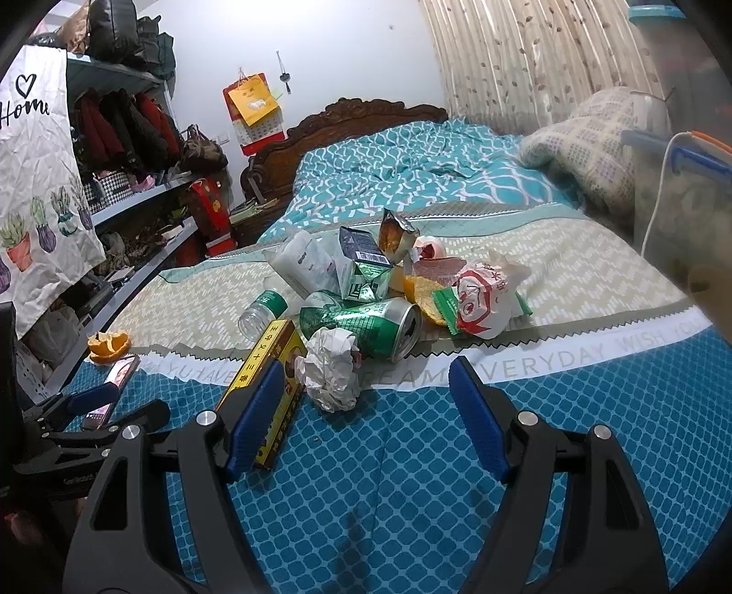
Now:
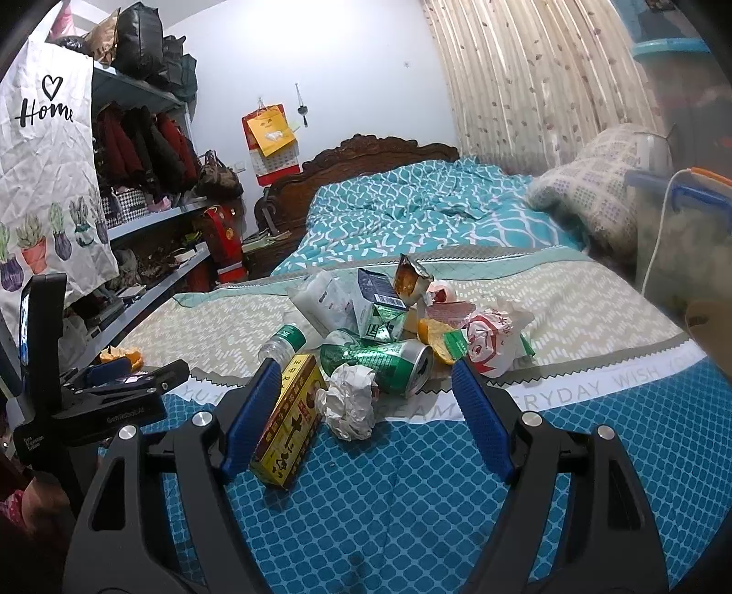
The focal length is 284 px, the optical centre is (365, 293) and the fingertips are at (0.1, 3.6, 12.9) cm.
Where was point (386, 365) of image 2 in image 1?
[368, 327]
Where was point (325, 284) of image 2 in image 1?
[305, 245]
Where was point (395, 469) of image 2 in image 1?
[383, 443]
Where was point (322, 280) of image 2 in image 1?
[301, 241]
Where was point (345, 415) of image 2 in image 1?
[326, 384]
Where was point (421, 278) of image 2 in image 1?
[406, 232]
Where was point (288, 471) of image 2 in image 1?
[269, 448]
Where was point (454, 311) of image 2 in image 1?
[444, 268]
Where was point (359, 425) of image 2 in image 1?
[341, 394]
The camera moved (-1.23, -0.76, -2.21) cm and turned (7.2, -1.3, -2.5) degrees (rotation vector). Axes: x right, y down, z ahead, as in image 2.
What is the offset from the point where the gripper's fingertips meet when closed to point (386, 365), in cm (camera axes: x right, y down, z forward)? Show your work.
Same point in image 1: (368, 327)
Lens distortion: small
Corrected for the turn = (368, 327) rotated by (-7.2, 1.3, 2.5) degrees = (372, 364)
Shift in x = 372 − 386 = -14 px
Pixels from centre = 372 − 365 = 7 px
Depth = (focal length × move right − pixels from centre × move ahead) ÷ shift = (284 × (-1.23) − 7 × (-2.21)) ÷ (-14) = (-349.32 − (-15.47)) ÷ (-14) = -333.85 ÷ (-14) = 23.8 cm
Right of the camera = (x − centre x) × depth ÷ focal length = (386 − 365) × 23.8 ÷ 284 = 1.8 cm
Down from the camera = (y − centre y) × depth ÷ focal length = (365 − 293) × 23.8 ÷ 284 = 6.0 cm
From the fingertips = (right, down, depth) − fingertips = (1.8, 6.0, 23.8) − (0.1, 3.6, 12.9) = (1.7, 2.4, 10.9) cm
Between the fingers? no
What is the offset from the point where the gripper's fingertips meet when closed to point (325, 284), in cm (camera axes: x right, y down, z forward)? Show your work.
Same point in image 1: (305, 245)
Lens distortion: too large to triangulate
Estimated depth ≈ 35.5 cm
Right of the camera = (x − centre x) × depth ÷ focal length = (325 − 365) × 35.5 ÷ 284 = -5.0 cm
Down from the camera = (y − centre y) × depth ÷ focal length = (284 − 293) × 35.5 ÷ 284 = -1.1 cm
From the fingertips = (right, down, depth) − fingertips = (-5.0, -1.1, 35.5) − (0.1, 3.6, 12.9) = (-5.1, -4.7, 22.6) cm
Between the fingers? no
